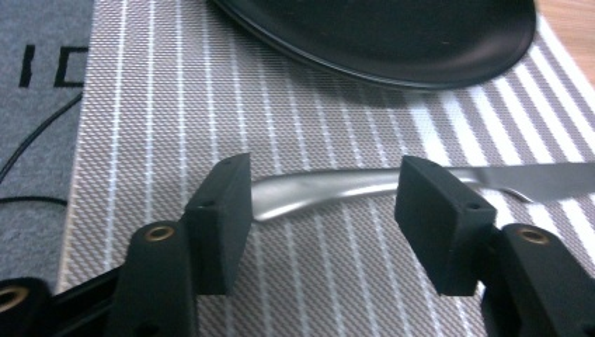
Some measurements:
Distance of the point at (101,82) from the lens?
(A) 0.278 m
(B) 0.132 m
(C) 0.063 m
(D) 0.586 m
B
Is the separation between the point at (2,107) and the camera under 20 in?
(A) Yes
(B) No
B
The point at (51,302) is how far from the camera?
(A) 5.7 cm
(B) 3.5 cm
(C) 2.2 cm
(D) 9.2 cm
A
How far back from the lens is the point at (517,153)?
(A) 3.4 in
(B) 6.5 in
B
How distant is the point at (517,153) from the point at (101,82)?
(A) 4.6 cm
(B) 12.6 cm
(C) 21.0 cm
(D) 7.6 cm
C
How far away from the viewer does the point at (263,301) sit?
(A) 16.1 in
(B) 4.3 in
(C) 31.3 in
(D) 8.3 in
B
